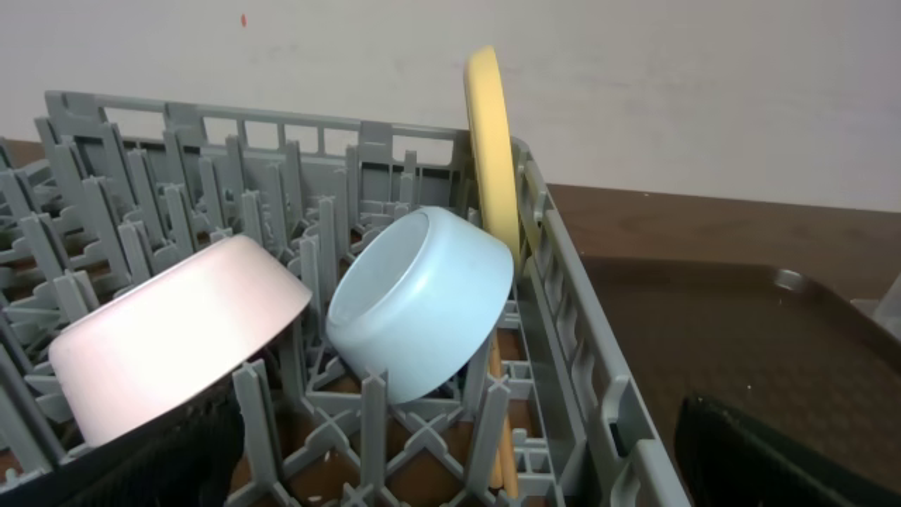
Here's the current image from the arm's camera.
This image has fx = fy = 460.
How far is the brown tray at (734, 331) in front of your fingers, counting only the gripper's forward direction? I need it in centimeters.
24.9 centimeters
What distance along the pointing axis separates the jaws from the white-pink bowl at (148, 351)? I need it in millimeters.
78 millimeters
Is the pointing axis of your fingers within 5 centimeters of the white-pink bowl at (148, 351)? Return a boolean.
false
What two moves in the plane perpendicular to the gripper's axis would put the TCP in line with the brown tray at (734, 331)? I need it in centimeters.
23.9 centimeters to the right, 15.7 centimeters down
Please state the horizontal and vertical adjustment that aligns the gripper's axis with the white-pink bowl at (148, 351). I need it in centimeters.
12.5 centimeters to the left, 4.5 centimeters down
